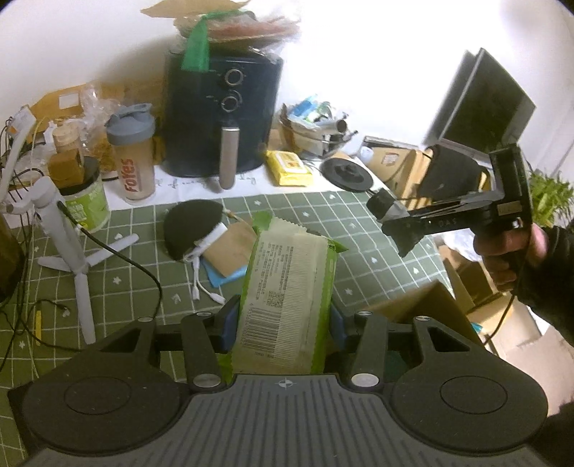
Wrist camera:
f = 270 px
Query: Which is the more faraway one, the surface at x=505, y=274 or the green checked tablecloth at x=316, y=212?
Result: green checked tablecloth at x=316, y=212
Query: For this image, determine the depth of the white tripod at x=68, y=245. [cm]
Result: 27.7
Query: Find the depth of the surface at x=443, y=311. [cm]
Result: 28.8
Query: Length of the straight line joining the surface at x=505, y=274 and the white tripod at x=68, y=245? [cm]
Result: 56.3
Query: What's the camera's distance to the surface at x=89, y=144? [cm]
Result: 44.1
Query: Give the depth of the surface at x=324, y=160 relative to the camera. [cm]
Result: 73.8
